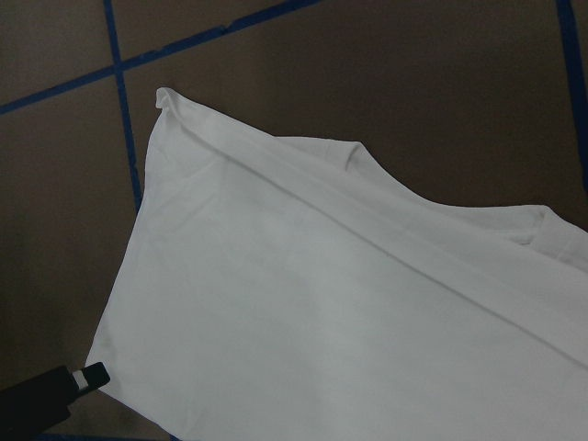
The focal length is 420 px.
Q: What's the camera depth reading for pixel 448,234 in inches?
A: 13.0 in.
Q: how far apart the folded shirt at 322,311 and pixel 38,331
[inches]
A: 13.9 in.
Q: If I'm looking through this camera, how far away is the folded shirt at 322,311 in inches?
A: 14.6 in.
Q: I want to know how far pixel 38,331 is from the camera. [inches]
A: 19.6 in.
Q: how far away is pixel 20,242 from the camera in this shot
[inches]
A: 19.6 in.
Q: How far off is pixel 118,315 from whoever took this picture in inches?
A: 17.7 in.
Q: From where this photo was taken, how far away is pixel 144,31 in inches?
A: 16.5 in.
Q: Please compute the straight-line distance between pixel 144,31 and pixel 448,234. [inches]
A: 13.6 in.
